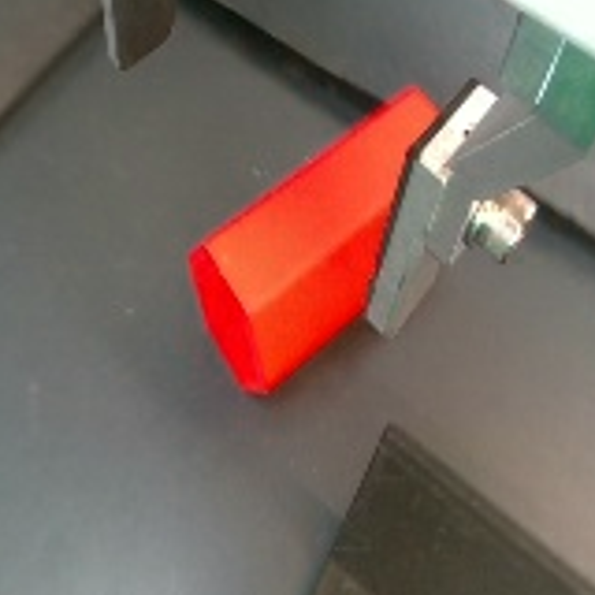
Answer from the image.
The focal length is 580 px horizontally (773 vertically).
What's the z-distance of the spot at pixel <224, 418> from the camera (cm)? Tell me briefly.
It's roughly 22.0 cm from the lens.
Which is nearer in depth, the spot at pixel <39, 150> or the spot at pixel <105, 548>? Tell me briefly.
Should be the spot at pixel <105, 548>.
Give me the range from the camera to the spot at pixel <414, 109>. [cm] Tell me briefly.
The spot at pixel <414, 109> sits about 22.8 cm away.
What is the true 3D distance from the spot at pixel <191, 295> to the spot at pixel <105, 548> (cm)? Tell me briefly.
The distance is about 8.2 cm.
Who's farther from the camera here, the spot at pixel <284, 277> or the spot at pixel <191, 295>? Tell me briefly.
the spot at pixel <191, 295>
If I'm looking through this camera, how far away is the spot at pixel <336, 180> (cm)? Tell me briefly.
Close to 21.2 cm.
